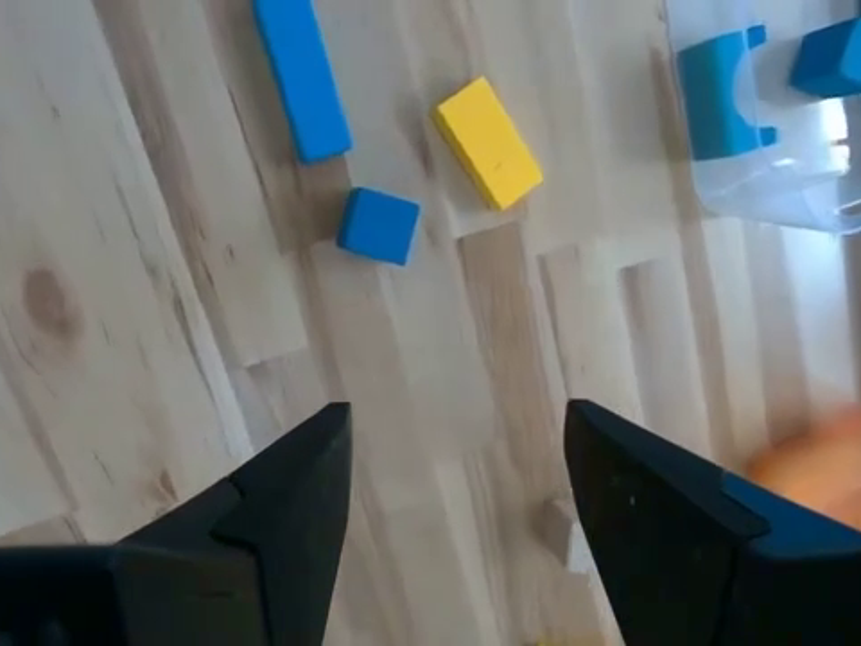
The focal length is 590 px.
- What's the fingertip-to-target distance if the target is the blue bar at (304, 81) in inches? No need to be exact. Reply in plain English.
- I'd put it at 8 in.
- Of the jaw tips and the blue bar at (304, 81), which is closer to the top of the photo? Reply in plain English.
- The blue bar at (304, 81) is nearer the top of the photo than the jaw tips.
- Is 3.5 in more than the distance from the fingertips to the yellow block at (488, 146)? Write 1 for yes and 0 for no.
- 0
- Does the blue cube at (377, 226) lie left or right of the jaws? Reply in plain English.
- Confirmed: left.
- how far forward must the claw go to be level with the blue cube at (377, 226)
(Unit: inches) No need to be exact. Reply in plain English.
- The blue cube at (377, 226) is 7 in ahead.
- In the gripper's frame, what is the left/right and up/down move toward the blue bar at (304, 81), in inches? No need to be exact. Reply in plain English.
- You'd move 2 in to the left and 3 in up.
